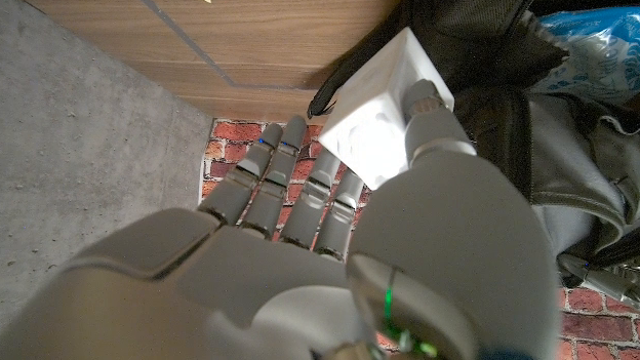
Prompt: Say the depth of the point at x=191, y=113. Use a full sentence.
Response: Measured from the camera, the point at x=191, y=113 is 74.1 cm away.

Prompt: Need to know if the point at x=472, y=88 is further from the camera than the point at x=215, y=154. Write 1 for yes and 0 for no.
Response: 0

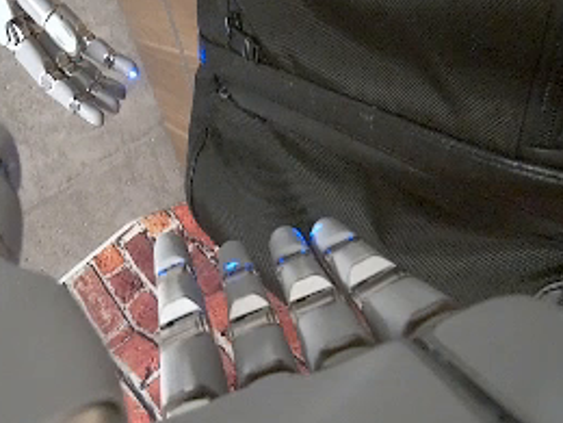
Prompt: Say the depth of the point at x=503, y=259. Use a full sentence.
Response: Measured from the camera, the point at x=503, y=259 is 23.6 cm away.

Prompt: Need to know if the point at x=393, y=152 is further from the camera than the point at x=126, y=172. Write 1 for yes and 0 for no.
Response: 0

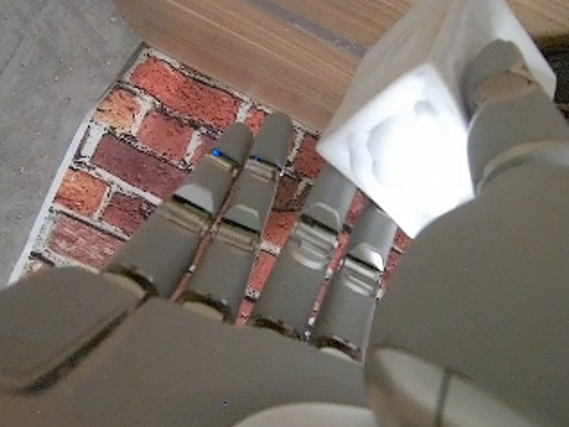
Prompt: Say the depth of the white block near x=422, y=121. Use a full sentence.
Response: Measured from the camera, the white block near x=422, y=121 is 11.1 cm away.

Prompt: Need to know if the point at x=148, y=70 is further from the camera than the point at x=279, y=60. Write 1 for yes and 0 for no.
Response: 1

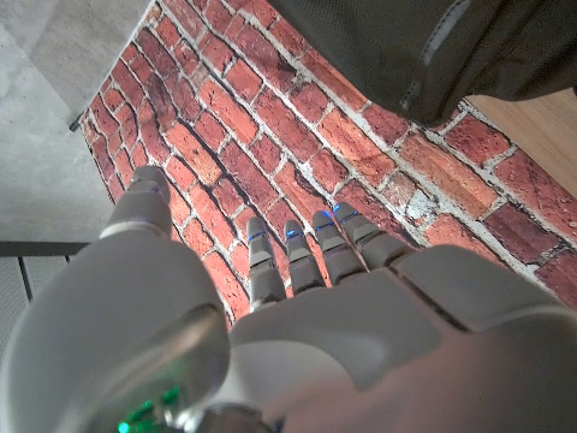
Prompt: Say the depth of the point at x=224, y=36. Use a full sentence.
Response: Measured from the camera, the point at x=224, y=36 is 69.0 cm away.

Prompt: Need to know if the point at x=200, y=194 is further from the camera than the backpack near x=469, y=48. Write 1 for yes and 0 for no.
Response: 1

